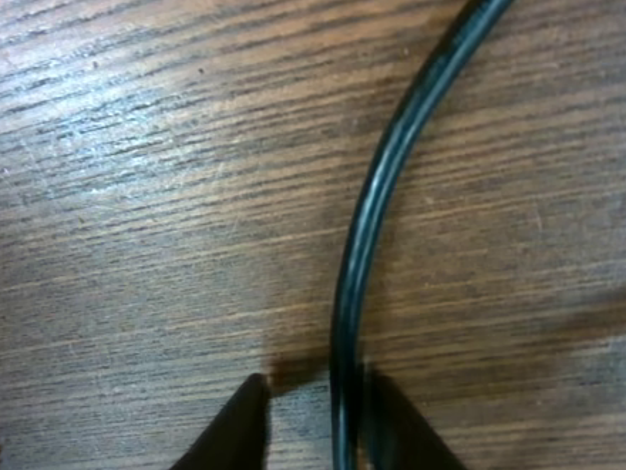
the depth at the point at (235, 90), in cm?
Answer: It's roughly 8.4 centimeters from the lens.
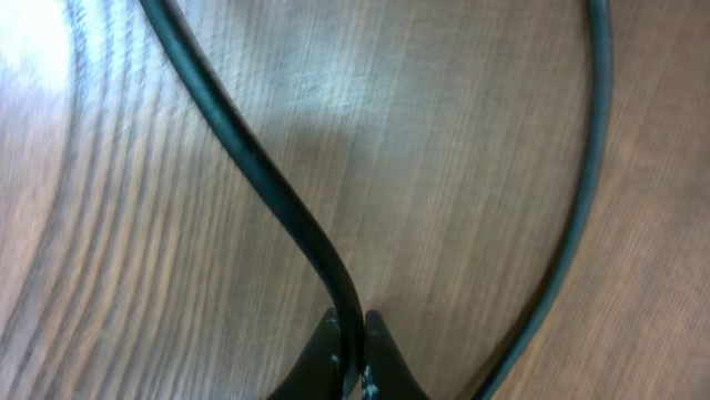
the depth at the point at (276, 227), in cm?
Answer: It's roughly 12.5 centimeters from the lens.
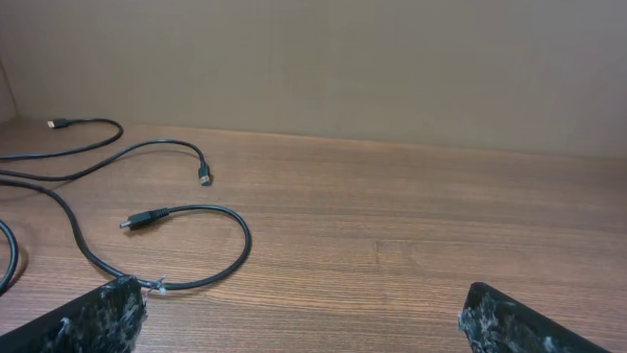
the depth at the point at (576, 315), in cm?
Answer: It's roughly 31.2 centimeters from the lens.
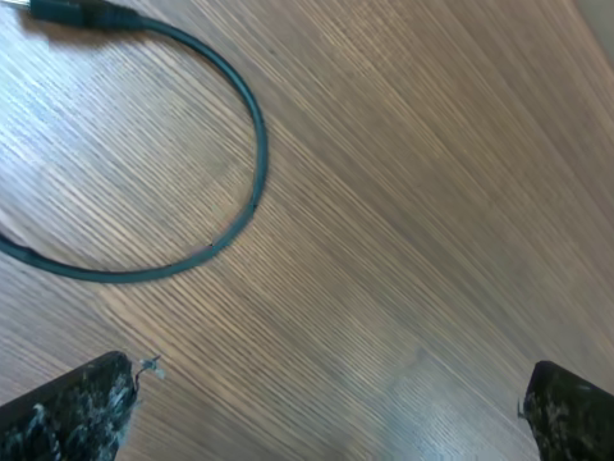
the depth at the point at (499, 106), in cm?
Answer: It's roughly 28.5 centimeters from the lens.
